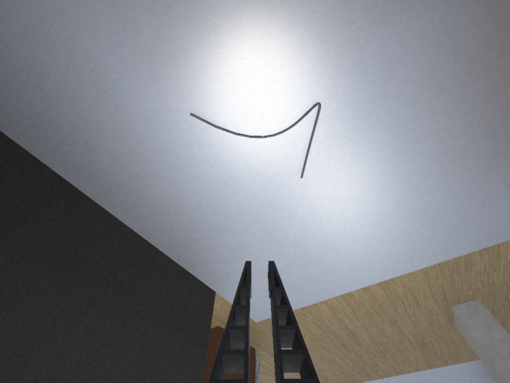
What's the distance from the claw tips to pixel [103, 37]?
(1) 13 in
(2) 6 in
1
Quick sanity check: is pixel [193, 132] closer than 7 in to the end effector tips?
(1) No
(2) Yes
1
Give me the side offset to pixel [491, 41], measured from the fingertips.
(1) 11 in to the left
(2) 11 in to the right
2
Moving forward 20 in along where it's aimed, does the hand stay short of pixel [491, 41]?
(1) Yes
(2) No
2
